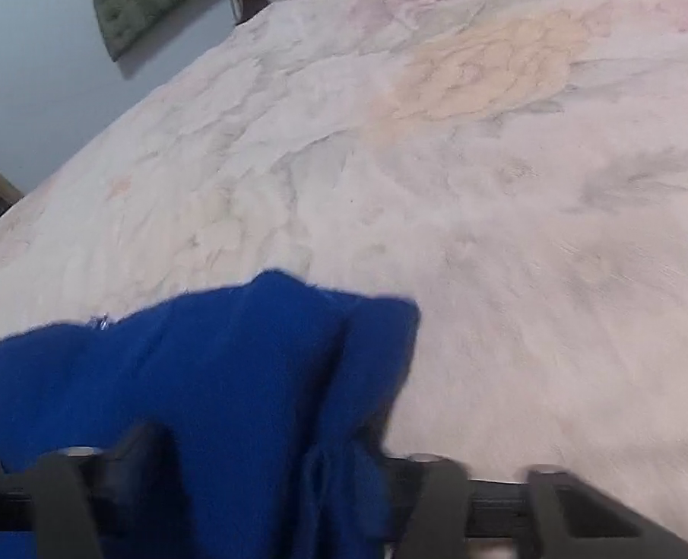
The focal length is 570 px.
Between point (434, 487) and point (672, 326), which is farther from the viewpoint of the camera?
point (672, 326)

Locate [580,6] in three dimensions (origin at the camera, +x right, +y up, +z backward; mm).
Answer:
(108, 118, -214)

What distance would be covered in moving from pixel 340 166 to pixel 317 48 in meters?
0.160

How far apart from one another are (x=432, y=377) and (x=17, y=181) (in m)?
1.585

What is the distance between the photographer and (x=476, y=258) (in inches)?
6.78

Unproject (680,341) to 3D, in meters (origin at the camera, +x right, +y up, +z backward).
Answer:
(0.081, -0.014, -0.118)

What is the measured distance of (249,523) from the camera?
12.1cm

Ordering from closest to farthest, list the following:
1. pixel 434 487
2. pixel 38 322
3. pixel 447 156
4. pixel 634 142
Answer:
pixel 434 487 < pixel 634 142 < pixel 447 156 < pixel 38 322

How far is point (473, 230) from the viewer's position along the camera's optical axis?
0.589 ft

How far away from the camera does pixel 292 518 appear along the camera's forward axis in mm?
125

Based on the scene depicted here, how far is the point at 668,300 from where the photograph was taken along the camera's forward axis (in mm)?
125

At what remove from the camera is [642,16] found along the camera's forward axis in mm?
186

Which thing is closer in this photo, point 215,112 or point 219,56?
point 215,112

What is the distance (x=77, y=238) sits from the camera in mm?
417

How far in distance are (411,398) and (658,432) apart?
0.069 m

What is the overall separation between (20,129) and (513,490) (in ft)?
5.176

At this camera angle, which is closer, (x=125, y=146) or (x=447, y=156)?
(x=447, y=156)

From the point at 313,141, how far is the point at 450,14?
105 mm

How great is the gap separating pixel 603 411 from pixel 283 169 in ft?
0.663

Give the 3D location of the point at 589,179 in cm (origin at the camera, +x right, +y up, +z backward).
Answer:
(7.7, 3.1, -16.2)

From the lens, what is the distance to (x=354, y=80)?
11.73 inches

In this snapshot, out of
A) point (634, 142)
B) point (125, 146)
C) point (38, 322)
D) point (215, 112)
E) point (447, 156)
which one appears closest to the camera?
point (634, 142)

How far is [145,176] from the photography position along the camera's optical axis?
1.334ft
